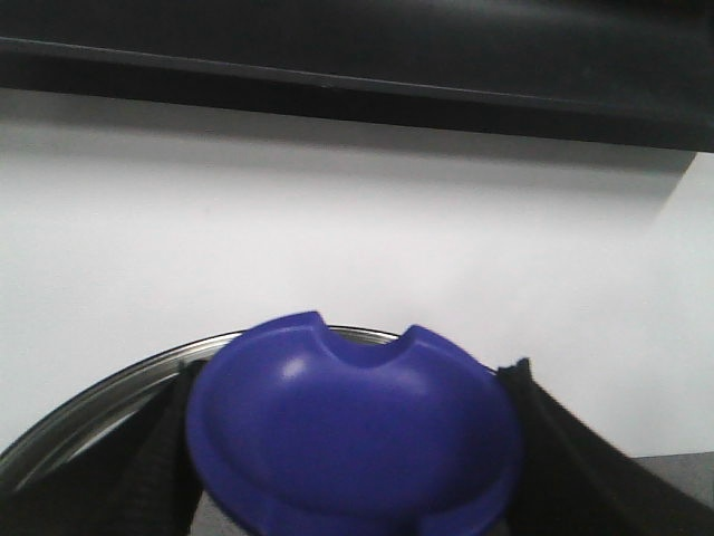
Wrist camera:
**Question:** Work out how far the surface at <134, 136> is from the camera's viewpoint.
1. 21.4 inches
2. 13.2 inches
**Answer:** 2. 13.2 inches

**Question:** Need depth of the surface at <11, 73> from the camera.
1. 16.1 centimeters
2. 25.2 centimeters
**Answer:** 2. 25.2 centimeters

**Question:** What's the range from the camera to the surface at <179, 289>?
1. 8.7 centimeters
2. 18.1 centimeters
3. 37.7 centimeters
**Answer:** 3. 37.7 centimeters

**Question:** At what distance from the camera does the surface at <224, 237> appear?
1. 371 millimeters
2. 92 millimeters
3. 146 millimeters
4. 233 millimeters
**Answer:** 1. 371 millimeters

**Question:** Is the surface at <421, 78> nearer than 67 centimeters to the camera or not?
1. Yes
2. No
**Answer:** 1. Yes

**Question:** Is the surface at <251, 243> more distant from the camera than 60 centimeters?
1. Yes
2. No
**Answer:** 2. No

